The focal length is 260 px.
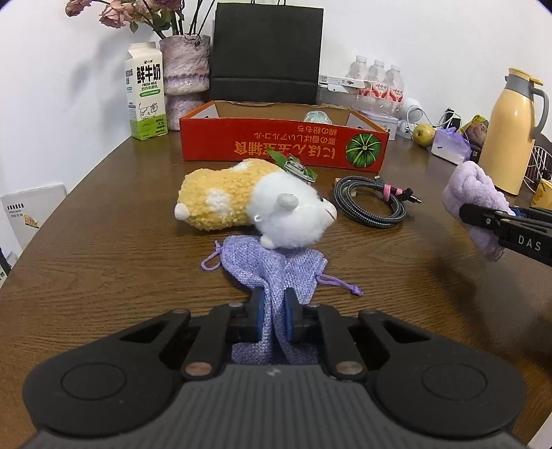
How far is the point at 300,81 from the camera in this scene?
21.37 inches

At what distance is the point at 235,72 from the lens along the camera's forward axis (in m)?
0.52

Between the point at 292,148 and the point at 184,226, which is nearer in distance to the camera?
the point at 184,226

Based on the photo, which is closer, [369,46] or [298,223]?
[298,223]

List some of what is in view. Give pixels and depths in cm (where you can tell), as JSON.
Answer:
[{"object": "coiled braided cable", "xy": [371, 200]}, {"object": "lilac drawstring pouch", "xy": [273, 266], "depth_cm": 17.5}, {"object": "open red cardboard box", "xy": [283, 145]}, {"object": "yellow-and-white plush sheep", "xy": [255, 200], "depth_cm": 20.8}, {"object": "milk carton", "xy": [147, 100], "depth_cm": 47.2}]

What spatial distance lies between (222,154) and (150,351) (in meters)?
0.36

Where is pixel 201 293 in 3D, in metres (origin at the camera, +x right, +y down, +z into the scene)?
(-0.053, 0.046, 0.181)

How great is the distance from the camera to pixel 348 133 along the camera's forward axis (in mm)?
361

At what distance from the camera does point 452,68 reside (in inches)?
24.71

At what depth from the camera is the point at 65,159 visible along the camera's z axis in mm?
629

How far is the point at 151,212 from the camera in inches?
10.48

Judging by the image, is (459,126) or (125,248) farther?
(459,126)

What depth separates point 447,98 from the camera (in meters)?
0.70

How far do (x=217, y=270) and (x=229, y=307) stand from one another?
0.11 metres

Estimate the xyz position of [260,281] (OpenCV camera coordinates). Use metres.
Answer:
(-0.009, 0.033, 0.164)

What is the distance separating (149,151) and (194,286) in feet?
1.22

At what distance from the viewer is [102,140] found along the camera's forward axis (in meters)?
0.63

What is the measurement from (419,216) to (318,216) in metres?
0.18
